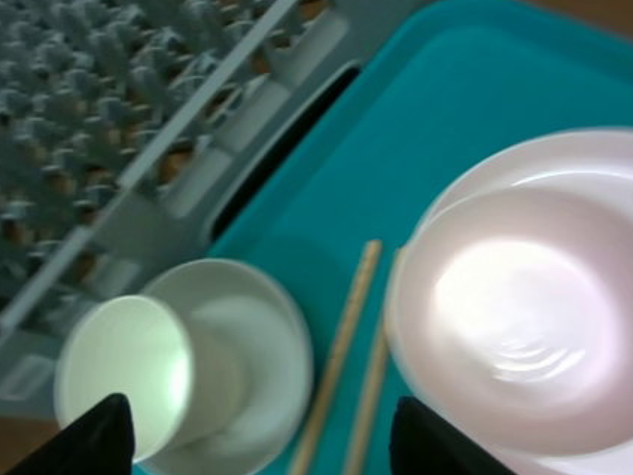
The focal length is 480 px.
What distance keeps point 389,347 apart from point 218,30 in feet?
0.835

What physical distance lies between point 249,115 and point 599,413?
0.232m

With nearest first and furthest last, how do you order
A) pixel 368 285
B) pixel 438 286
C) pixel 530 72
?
pixel 438 286 < pixel 368 285 < pixel 530 72

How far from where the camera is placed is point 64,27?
40.9cm

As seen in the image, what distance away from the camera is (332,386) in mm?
275

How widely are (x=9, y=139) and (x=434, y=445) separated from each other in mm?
437

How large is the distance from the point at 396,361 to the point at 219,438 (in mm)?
110

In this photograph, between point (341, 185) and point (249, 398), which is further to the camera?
point (341, 185)

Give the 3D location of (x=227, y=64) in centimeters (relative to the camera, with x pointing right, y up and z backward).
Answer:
(-4.6, 8.8, -24.4)

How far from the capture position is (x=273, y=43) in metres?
0.262

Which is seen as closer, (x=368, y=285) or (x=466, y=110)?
(x=368, y=285)

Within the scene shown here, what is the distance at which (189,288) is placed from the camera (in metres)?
0.290

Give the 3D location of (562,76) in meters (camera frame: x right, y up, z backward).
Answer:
(0.145, 0.096, -0.306)

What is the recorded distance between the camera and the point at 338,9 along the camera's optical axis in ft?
0.918

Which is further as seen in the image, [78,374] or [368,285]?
[368,285]

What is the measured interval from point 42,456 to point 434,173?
0.899 ft

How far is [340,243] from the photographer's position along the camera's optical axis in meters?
0.305

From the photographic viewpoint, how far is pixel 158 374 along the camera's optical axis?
0.213 meters

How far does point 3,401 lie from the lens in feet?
0.833

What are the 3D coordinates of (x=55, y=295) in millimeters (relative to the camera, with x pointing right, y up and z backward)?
(-141, -31, -246)

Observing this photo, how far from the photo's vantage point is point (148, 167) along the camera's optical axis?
0.238 metres

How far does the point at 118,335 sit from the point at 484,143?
23.6 cm

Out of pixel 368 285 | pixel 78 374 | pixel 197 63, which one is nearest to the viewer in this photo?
pixel 78 374
